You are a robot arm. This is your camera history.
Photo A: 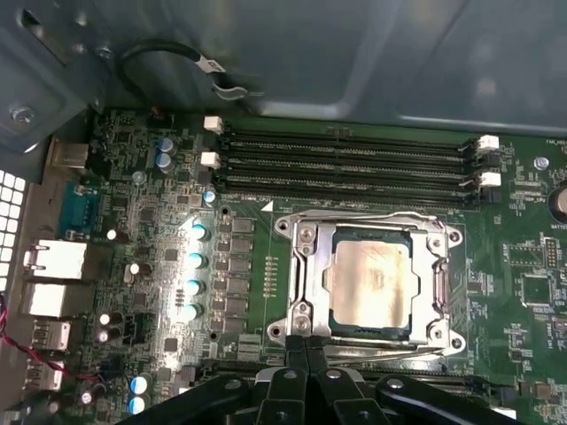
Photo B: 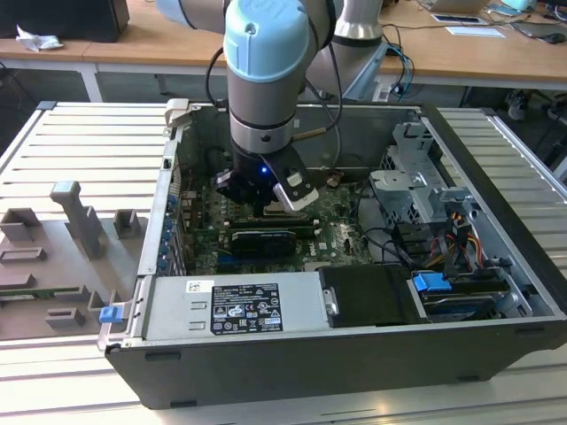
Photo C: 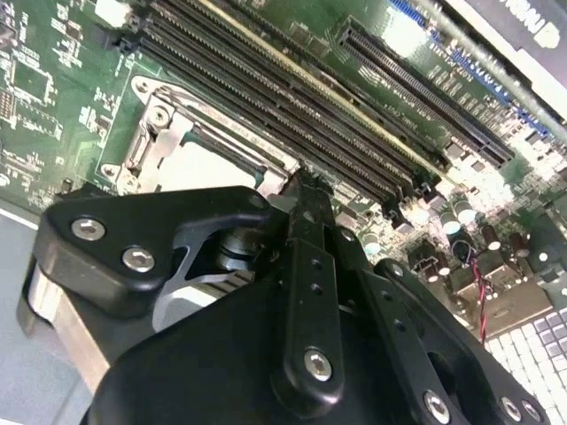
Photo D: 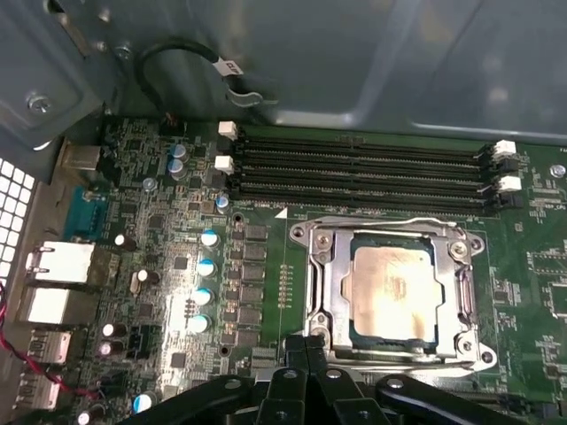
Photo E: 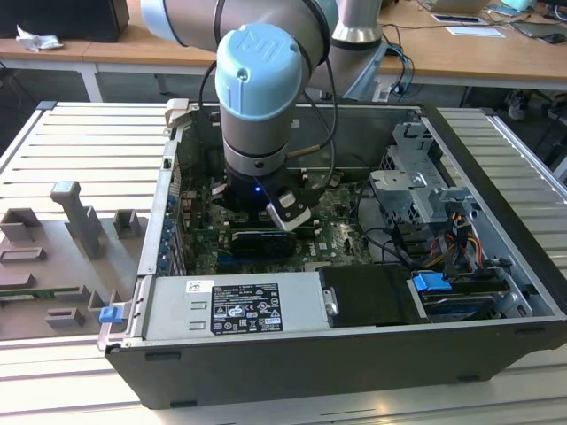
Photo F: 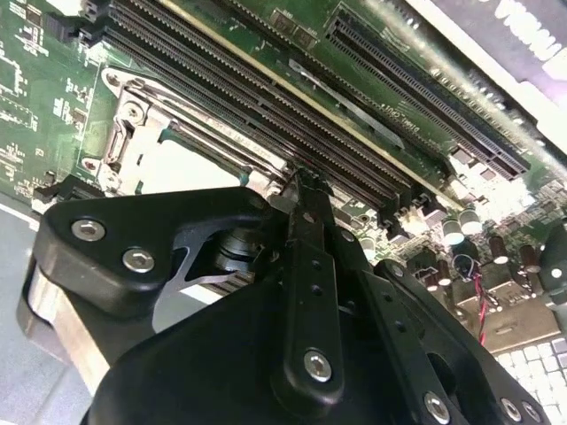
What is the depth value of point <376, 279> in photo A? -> 7.1 inches.
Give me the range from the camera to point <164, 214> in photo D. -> 7.3 inches.
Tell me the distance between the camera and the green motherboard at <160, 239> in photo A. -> 7.5 inches.
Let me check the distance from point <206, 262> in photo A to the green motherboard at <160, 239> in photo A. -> 1.1 inches.
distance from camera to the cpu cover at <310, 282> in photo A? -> 7.1 inches.
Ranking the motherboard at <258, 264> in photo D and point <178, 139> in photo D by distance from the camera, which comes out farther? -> Point <178, 139> in photo D.
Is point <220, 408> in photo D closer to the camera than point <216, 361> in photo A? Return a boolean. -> True
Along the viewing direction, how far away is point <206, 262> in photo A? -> 7.4 inches.
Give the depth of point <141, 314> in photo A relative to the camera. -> 7.1 inches.
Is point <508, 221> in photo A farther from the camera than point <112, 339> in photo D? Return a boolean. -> True
